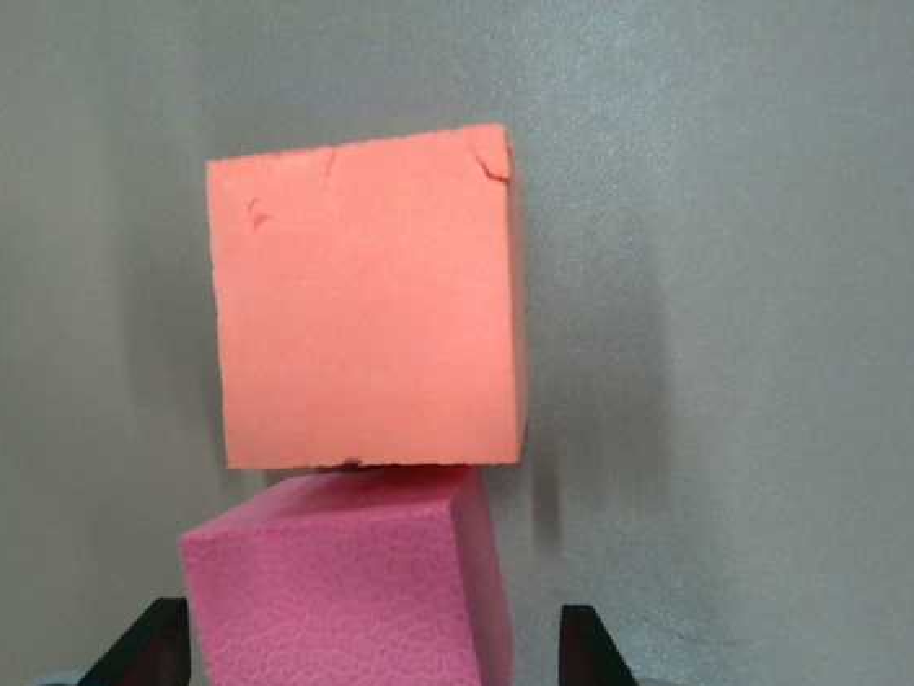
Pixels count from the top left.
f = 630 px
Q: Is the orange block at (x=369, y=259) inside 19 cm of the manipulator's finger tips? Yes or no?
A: Yes
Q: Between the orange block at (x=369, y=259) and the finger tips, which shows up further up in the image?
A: The orange block at (x=369, y=259) is further up in the image.
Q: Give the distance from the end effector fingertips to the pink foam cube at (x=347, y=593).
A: 4.2 cm, roughly.
